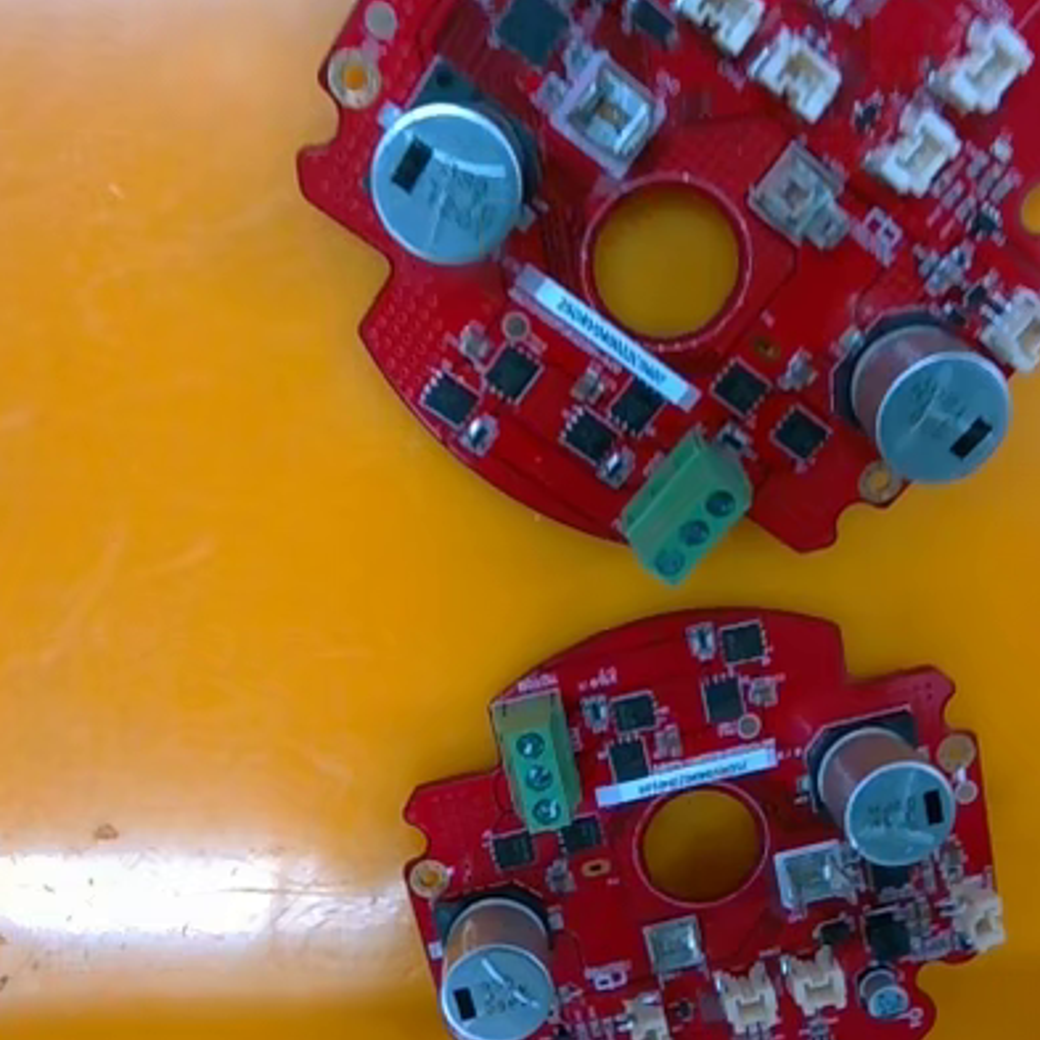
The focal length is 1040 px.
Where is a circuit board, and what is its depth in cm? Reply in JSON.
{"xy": [546, 898], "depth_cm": 16.3}
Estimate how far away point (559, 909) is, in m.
0.163
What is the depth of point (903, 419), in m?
0.122
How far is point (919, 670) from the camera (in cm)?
15.9
